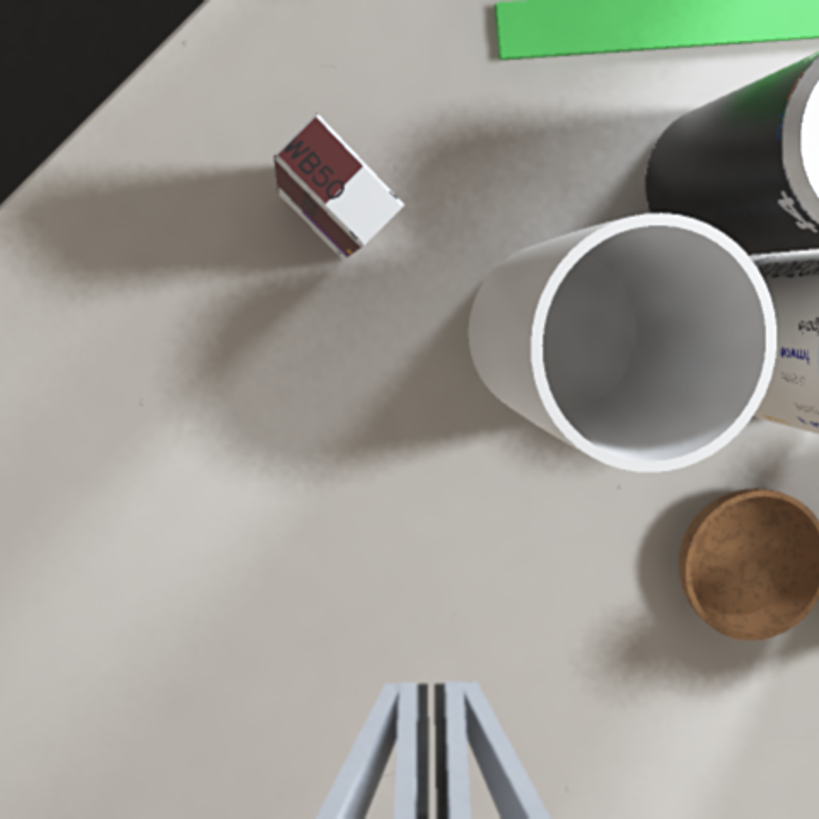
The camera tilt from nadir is 10°.
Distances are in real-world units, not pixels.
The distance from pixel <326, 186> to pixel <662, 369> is 165 millimetres.
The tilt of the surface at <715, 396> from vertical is 0°.
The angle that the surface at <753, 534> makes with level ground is 0°.
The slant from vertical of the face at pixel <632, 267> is 2°.
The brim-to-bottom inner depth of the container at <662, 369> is 108 millimetres.
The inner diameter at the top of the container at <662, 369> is 75 millimetres.
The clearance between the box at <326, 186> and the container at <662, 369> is 50 millimetres.
